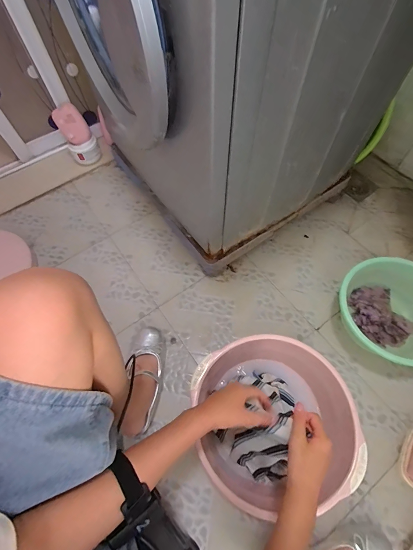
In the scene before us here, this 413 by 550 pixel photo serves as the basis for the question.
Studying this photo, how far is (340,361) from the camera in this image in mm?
702

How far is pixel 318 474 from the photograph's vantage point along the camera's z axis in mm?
385

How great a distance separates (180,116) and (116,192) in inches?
21.55

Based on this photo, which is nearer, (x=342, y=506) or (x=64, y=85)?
(x=342, y=506)

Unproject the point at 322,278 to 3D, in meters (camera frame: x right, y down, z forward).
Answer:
(0.335, 0.010, 0.801)

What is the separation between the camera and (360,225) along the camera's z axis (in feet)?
2.901

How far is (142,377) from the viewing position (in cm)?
62.3

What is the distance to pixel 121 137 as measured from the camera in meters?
0.909

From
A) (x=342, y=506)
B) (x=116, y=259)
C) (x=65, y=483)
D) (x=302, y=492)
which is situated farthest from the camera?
(x=116, y=259)

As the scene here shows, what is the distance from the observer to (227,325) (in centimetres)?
74.5

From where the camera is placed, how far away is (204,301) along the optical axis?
2.564 feet

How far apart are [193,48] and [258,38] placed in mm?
100

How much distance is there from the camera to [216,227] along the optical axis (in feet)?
2.034

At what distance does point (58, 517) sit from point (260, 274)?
664mm

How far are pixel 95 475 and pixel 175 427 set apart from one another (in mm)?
119

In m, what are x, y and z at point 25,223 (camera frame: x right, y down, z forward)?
(-0.594, -0.168, 0.911)

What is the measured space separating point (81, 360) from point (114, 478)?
0.145 m

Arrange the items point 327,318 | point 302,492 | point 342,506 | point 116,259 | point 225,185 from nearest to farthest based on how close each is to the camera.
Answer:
point 302,492, point 225,185, point 342,506, point 327,318, point 116,259

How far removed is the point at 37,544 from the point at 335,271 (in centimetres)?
80.7

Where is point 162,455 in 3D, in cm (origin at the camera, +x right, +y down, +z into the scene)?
(-5.8, 23.7, 36.4)

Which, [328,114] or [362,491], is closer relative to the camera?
[328,114]

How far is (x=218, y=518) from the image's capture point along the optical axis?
56.7cm

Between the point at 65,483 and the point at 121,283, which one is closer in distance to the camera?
the point at 65,483
